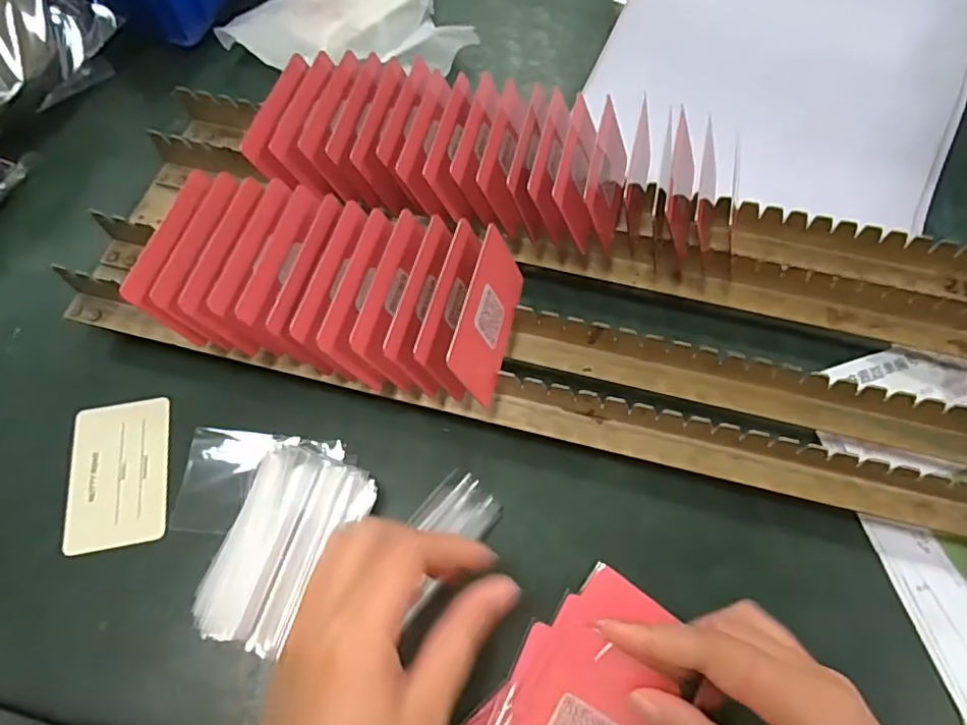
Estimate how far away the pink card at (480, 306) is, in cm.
31.4
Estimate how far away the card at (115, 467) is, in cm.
33.9
